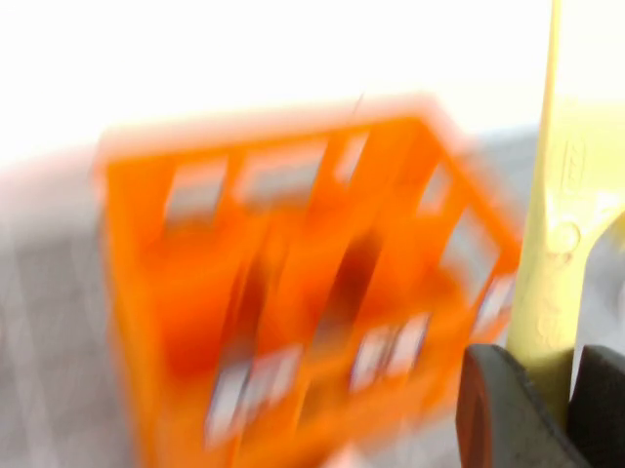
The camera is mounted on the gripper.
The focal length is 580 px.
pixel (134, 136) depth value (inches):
16.5
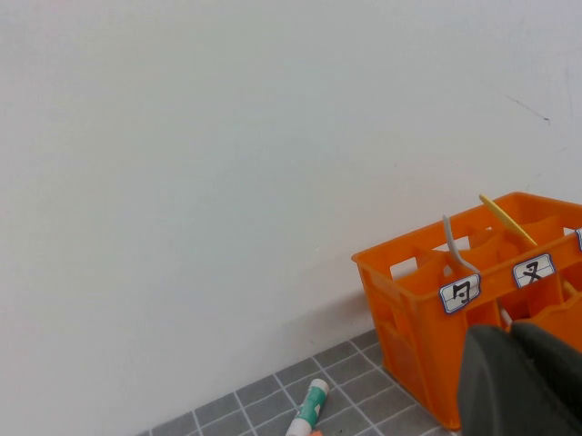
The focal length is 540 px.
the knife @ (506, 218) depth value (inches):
20.3
